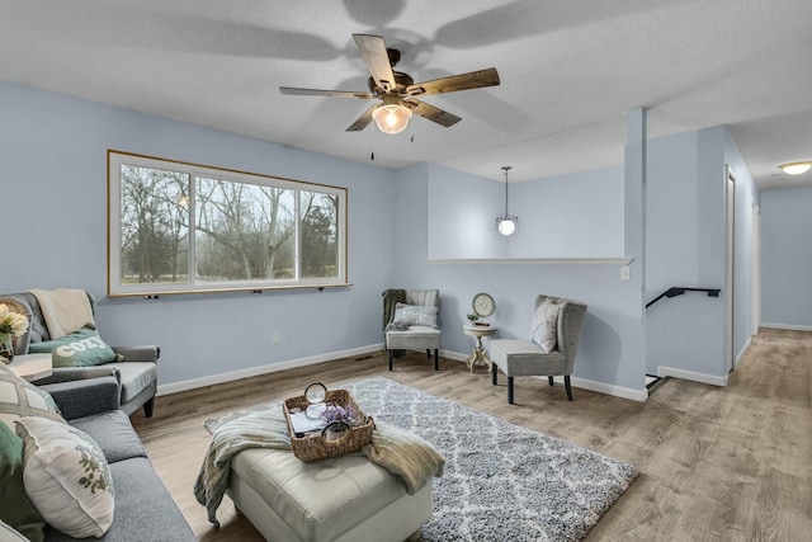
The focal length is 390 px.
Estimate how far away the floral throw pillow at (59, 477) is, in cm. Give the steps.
Endpoints: (64, 421), (64, 534)
Actual size ≈ 31.7 cm
Size in pixels = 534 - 421 = 113 px
Distance = focal length · actual size / size in pixels = 390 · 31.7 / 113 = 109.4 cm
